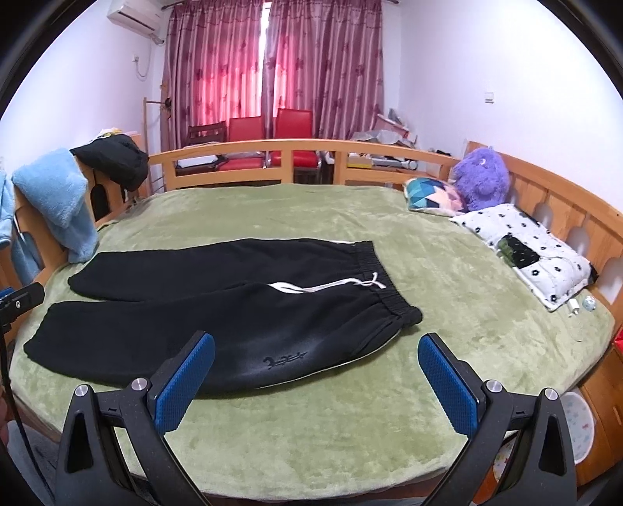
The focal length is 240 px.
1. What's the camera's distance to the patterned cushion at (427, 194)? Report lengths in mm.
1030 mm
2. Which is nearer in depth, the purple plush toy at (483, 175) or point (227, 141)?
The purple plush toy at (483, 175)
3. Give me the range from the camera to point (418, 382). Report lengths in mm.
335 mm
4. What's the as-the-crow-flies distance from the purple plush toy at (483, 175) to the patterned cushion at (427, 194)? Report lengths in mm.
355 mm
5. point (295, 224) vs point (139, 120), which is further away
Point (139, 120)
6. Depth to point (458, 429), please. Report lengths in mm.
63 mm
7. Which sits in front relative to the camera, point (510, 327) or point (259, 164)?
Point (510, 327)
8. Say how far point (510, 327) is from point (227, 141). Report lengths in mm.
2512 mm
